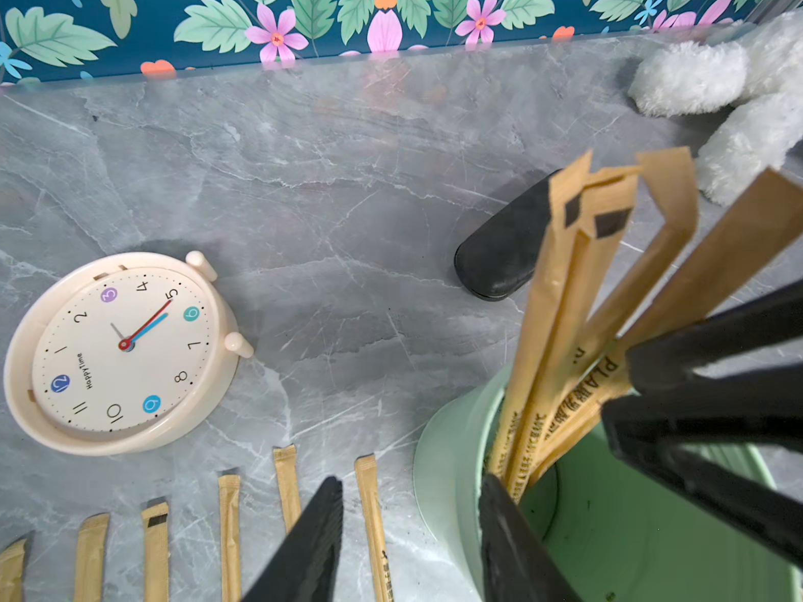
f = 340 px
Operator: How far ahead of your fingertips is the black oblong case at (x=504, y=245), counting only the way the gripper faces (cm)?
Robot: 20.5 cm
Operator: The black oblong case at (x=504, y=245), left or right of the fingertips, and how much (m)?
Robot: 0.072 m to the right
